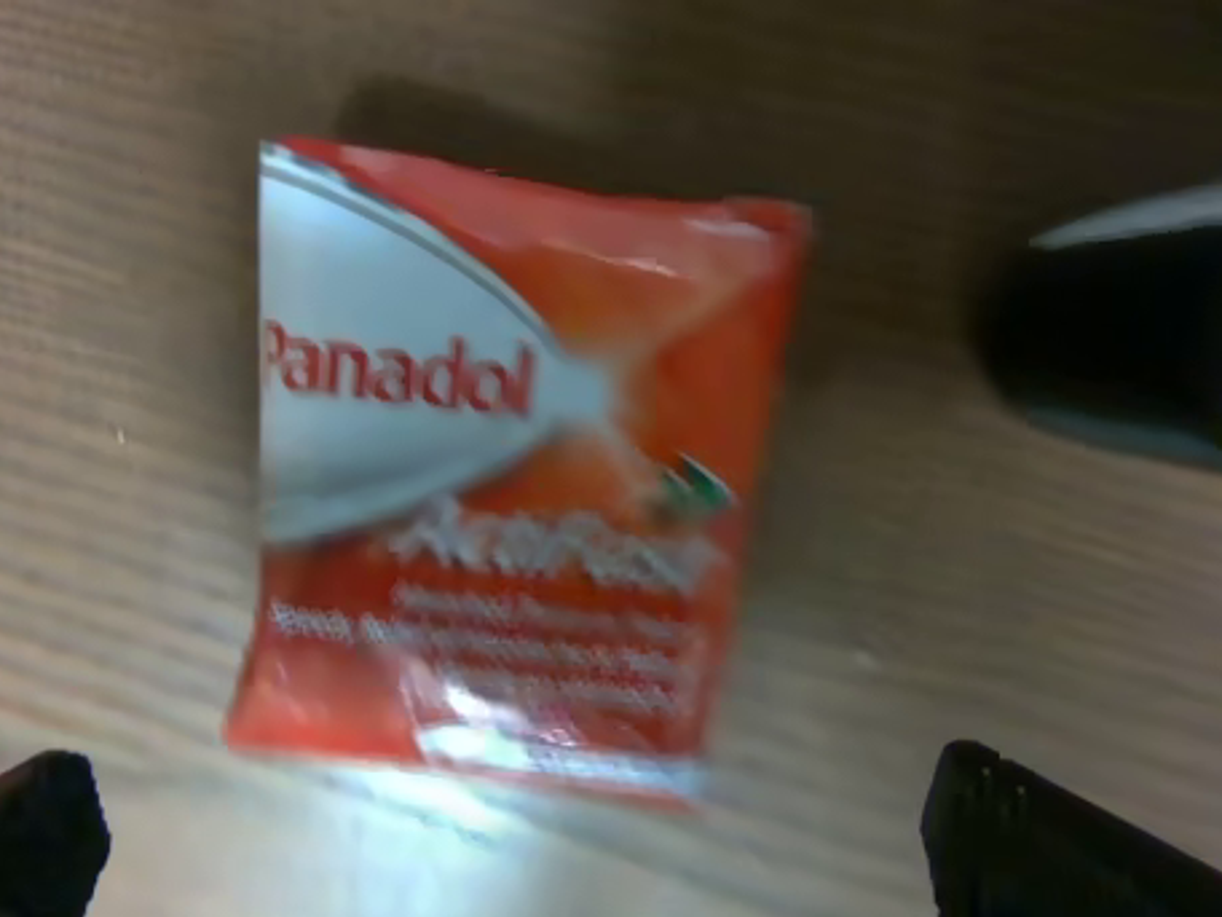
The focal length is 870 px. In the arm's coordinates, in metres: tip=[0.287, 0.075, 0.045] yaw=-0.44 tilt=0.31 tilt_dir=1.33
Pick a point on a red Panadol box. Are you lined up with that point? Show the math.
Red Panadol box: pixel (513, 470)
Going straight down, the gripper lands at: (495, 710)
Error right in the picture ≈ 0.002 m
Error up in the picture ≈ 0.033 m
Picture right, in the arm's axes = (cos(yaw), sin(yaw)) = (cos(-0.44), sin(-0.44)) = (0.905, -0.426)
Picture up, in the arm's axes = (-sin(yaw), cos(yaw)) = (0.426, 0.905)
Move = error right × picture right + error up × picture up = 0.002 × (0.905, -0.426) + 0.033 × (0.426, 0.905) = (0.016, 0.029) m
Goal = tip + move = (0.287, 0.075) + (0.016, 0.029) = (0.303, 0.104) m
Distance to move = √(0.016² + 0.029²) = 0.033 m
Lined up (within 0.02 m)? 0.033 ≥ 0.02, so no
